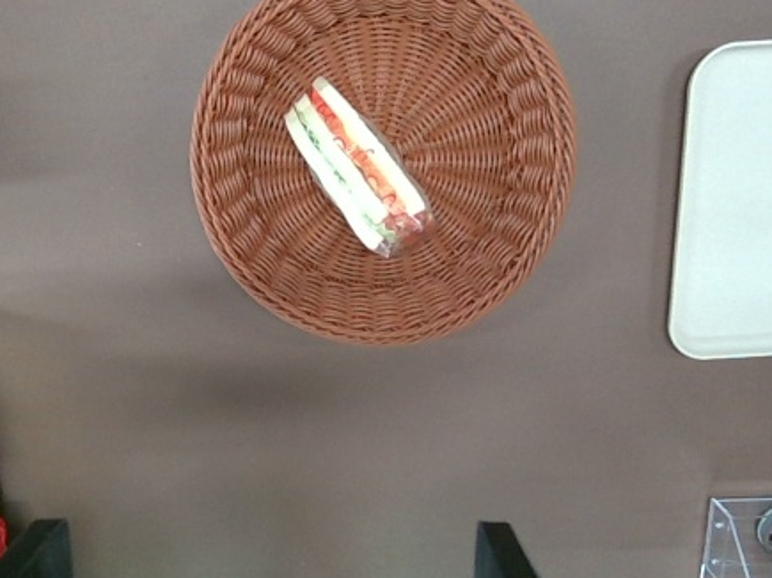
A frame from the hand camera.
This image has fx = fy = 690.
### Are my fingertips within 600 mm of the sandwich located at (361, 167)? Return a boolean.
true

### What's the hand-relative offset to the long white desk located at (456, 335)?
not in this picture

